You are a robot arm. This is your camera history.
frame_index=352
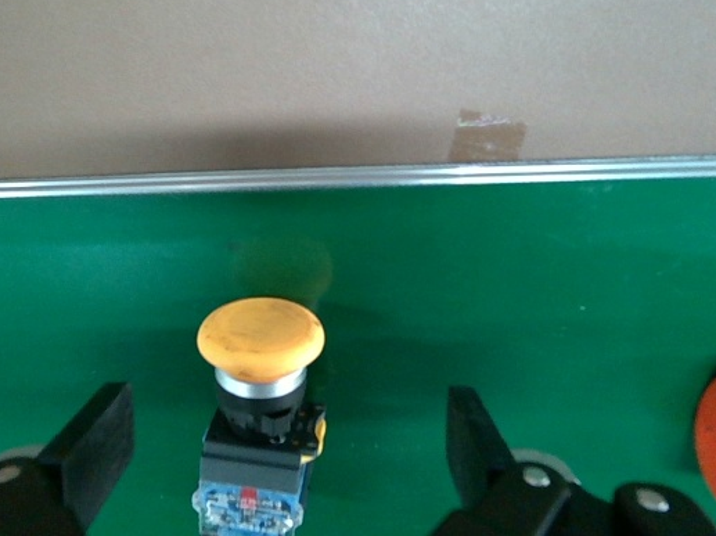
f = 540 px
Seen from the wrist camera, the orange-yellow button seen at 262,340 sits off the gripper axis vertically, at 18 mm up.
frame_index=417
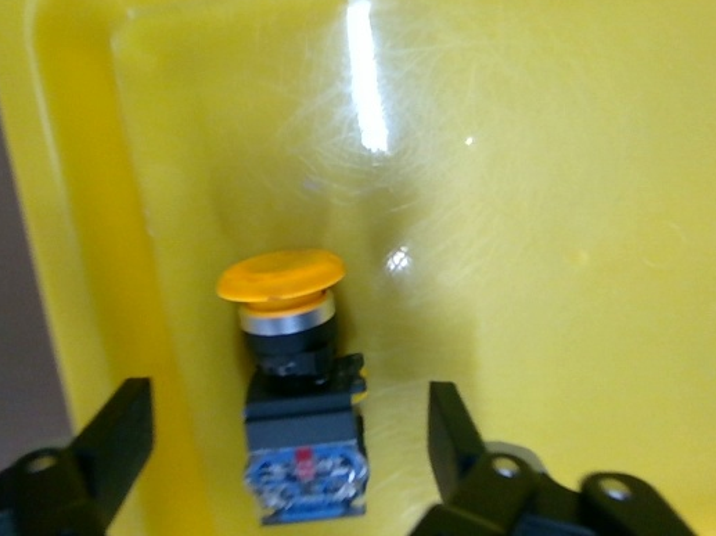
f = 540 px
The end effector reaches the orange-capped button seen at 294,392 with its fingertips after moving 0 mm to the left, 3 mm up and 1 mm back.
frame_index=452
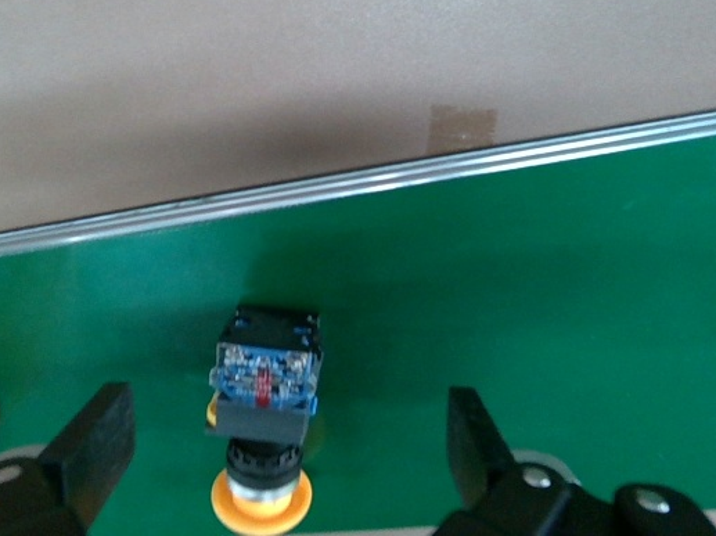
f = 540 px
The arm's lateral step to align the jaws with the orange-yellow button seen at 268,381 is 10 mm to the left.
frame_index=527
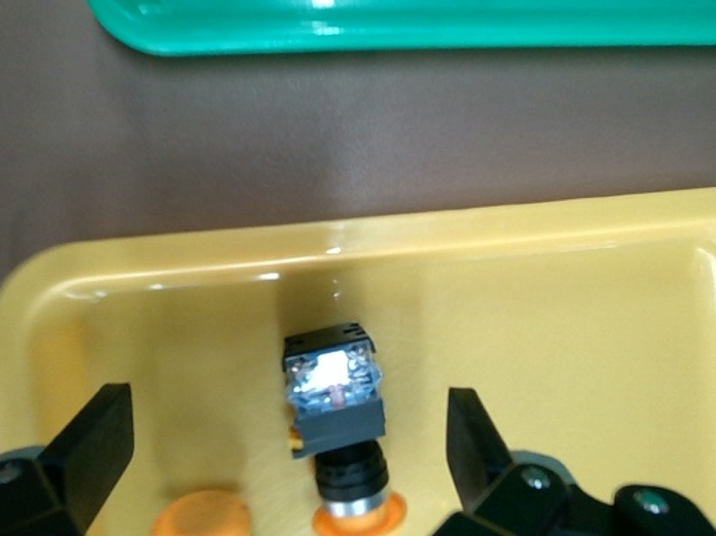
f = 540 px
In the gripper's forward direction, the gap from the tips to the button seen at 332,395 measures 37 mm.
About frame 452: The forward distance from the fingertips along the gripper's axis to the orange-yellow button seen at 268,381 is 19 mm.
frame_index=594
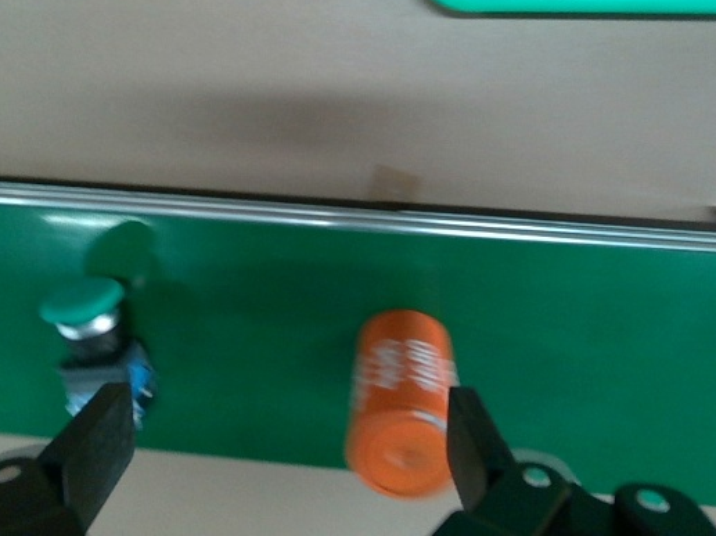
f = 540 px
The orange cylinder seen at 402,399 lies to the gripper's right.
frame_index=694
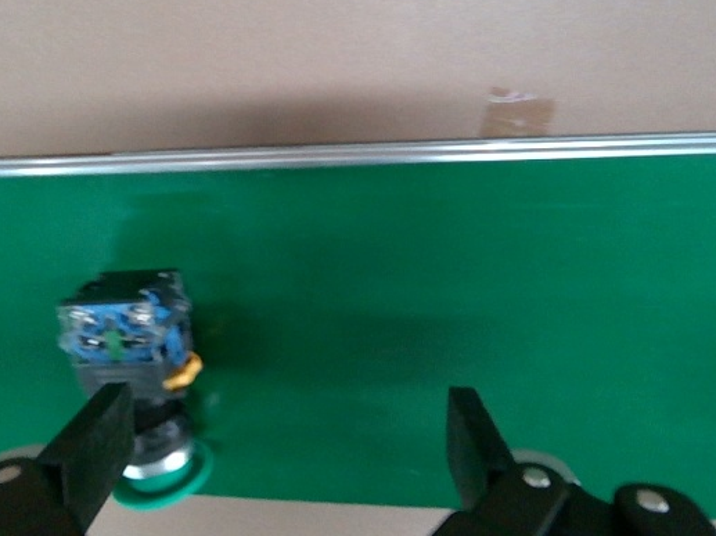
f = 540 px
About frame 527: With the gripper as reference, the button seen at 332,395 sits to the right.
